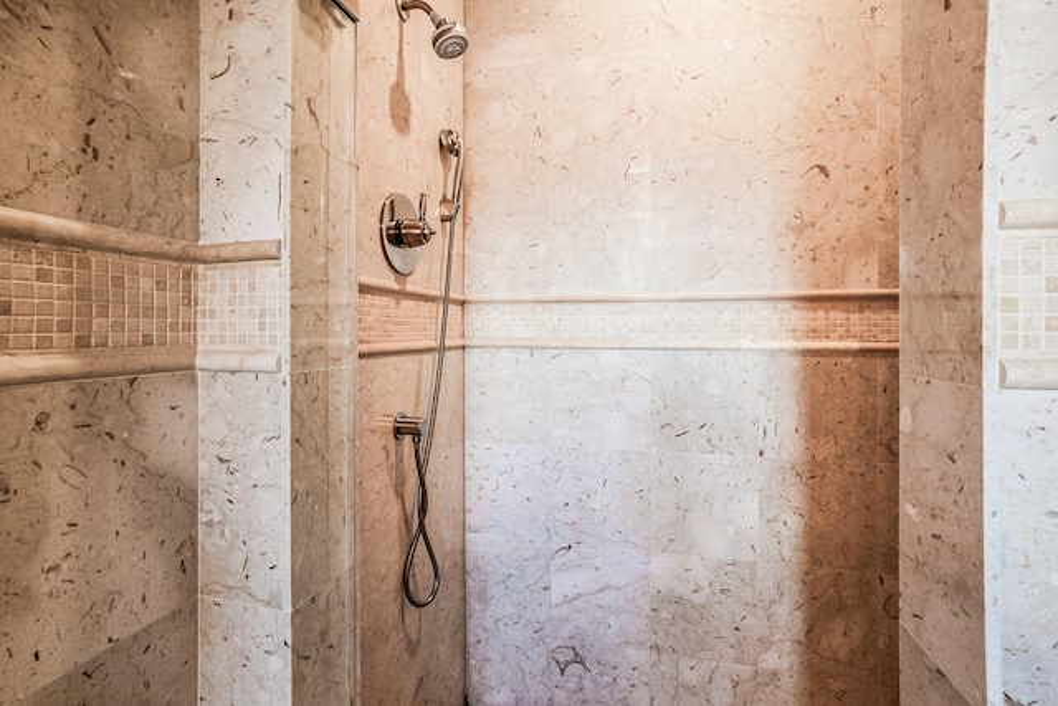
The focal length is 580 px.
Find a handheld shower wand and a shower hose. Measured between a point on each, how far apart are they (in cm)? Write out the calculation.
Handheld shower wand: at (457, 182), depth ≈ 140.8 cm
Shower hose: at (427, 447), depth ≈ 129.3 cm
Difference in the image plane ≈ 63.0 cm
Depth difference = 140.8 - 129.3 = 11.5 cm
Straight-line distance = sqrt(difference in the image plane^2 + depth difference^2) = sqrt(63.0^2 + 11.5^2) = 64.0 cm
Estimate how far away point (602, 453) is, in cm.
149.3
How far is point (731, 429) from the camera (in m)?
1.42
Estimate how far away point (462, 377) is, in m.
1.58
